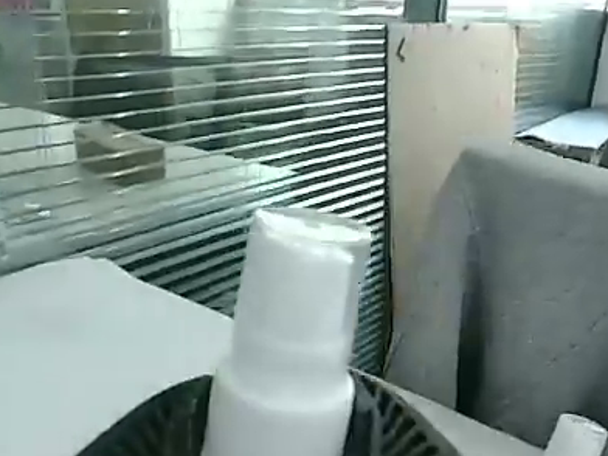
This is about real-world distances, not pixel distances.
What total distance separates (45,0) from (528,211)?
55.1cm

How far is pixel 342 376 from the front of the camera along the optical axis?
0.398ft

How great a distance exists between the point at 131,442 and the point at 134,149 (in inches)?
32.20

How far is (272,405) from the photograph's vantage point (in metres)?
0.116

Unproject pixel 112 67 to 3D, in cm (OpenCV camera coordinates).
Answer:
(-22.6, -18.9, 84.3)

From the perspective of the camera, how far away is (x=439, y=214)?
0.586m

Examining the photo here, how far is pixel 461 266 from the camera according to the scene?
0.581 metres

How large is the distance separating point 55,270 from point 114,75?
0.245 m

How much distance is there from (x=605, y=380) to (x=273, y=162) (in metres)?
0.682

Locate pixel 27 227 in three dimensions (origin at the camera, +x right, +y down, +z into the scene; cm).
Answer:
(-31.2, -0.1, 79.1)

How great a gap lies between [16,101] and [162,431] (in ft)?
2.393

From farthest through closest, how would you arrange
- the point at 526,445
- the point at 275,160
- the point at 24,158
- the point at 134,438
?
1. the point at 275,160
2. the point at 24,158
3. the point at 526,445
4. the point at 134,438

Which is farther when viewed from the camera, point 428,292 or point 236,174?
point 236,174

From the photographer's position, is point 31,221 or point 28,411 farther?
point 31,221

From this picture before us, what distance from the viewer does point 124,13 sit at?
0.843 metres

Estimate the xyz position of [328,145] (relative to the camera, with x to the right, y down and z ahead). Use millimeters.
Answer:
(40, -139, 1190)

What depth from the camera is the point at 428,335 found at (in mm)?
599

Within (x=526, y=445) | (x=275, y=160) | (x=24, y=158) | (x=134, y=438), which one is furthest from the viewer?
(x=275, y=160)

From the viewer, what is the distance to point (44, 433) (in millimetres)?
489

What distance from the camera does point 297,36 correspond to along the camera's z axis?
1084mm

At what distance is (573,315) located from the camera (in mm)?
509

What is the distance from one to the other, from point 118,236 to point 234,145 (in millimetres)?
230
